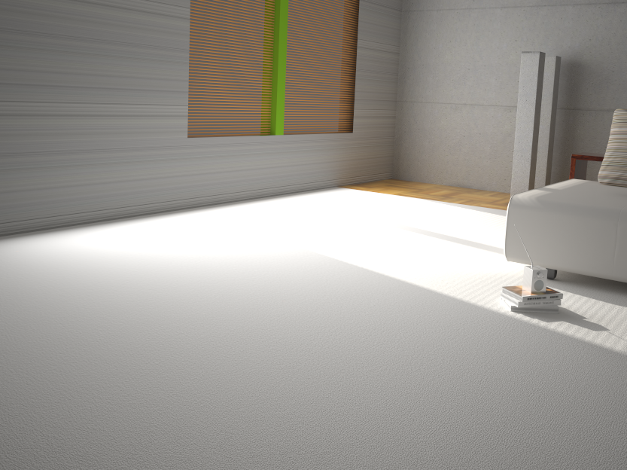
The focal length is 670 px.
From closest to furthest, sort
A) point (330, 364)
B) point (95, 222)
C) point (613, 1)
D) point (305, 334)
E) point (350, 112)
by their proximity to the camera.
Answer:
1. point (330, 364)
2. point (305, 334)
3. point (95, 222)
4. point (613, 1)
5. point (350, 112)

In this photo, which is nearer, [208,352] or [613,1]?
[208,352]

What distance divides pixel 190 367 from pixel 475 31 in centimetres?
686

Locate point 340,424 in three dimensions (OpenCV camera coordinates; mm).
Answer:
(93, 638, 2316)

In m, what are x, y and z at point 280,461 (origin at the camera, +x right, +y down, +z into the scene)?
(-0.10, 0.68, 2.08)

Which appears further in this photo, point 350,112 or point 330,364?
point 350,112

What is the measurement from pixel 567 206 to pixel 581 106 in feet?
13.6

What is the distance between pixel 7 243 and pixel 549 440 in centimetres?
379

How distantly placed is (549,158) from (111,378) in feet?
21.0

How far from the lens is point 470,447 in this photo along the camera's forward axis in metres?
2.20

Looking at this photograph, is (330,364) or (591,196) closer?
(330,364)

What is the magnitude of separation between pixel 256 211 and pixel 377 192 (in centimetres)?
209

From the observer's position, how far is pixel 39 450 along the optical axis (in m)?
2.10

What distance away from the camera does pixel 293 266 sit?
4.35 m

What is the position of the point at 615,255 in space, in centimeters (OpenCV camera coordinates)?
(180, 12, 394)

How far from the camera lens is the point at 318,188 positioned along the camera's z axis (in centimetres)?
790

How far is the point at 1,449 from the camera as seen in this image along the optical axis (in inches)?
82.4

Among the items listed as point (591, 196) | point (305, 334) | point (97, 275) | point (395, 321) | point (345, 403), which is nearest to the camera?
point (345, 403)

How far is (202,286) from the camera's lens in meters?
3.83

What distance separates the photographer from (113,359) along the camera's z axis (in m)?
2.78

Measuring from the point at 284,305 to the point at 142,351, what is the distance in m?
0.89

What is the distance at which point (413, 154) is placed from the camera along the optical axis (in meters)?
9.06

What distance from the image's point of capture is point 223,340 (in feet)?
9.93
